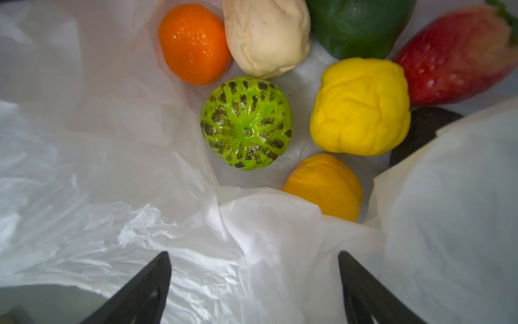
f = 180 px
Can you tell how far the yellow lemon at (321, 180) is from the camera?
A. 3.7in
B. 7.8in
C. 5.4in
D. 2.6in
C
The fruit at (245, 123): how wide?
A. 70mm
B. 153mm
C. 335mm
A
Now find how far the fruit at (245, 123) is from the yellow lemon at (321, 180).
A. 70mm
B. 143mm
A
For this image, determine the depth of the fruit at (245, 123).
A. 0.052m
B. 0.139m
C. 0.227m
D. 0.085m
B
